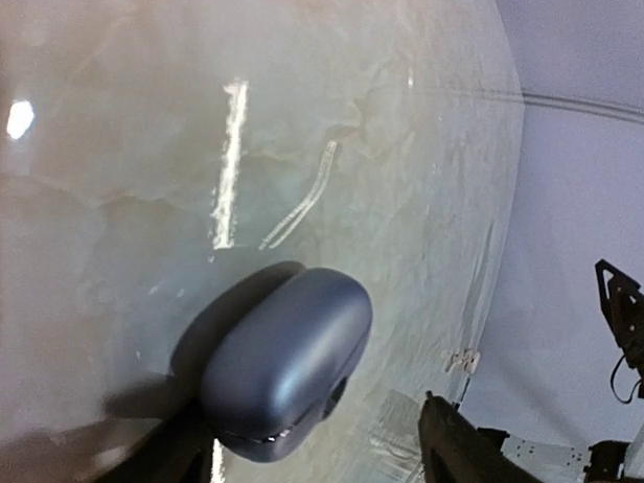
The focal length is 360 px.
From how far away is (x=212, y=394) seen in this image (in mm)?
75

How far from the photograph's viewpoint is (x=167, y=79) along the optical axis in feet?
0.22

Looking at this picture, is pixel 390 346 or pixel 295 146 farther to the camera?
pixel 390 346

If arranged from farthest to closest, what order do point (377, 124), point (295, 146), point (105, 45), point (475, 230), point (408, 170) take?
point (475, 230), point (408, 170), point (377, 124), point (295, 146), point (105, 45)

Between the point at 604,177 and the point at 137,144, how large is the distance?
35.47 inches

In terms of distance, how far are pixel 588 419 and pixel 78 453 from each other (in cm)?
102.7

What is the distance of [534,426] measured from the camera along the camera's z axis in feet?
2.42

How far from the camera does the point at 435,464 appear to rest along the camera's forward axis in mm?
84

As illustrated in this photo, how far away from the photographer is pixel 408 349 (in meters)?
0.26

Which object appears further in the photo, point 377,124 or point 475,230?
point 475,230

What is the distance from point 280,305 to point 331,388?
0.096 ft

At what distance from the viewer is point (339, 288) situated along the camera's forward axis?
0.10 meters

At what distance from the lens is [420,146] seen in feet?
0.61

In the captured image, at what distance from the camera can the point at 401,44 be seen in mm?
145

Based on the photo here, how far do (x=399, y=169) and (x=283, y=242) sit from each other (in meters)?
0.08

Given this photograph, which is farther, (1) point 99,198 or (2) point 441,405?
(2) point 441,405

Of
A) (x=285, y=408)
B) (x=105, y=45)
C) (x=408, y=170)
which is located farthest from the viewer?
(x=408, y=170)

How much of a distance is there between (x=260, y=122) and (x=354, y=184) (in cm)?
5.6

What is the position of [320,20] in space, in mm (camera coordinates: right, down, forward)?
(0, -71, 99)

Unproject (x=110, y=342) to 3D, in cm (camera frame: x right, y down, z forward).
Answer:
(-4.7, 2.3, 6.8)

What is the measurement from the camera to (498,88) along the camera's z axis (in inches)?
13.98

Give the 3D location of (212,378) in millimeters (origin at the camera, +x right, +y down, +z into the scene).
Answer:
(-25, 32, 76)

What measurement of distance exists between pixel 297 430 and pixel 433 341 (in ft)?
0.87
